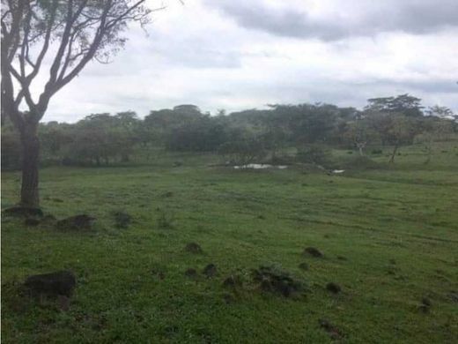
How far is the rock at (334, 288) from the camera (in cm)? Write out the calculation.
Edge pixels: (326, 284), (341, 291)
Actual size ~ 38.5 cm
Size in the image = sqrt((341 - 326)**2 + (291 - 284)**2) = 17 px
Focal length ~ 520 px
Depth = focal length * actual size / size in the image = 520 * 38.5 / 17 = 1177.6 cm
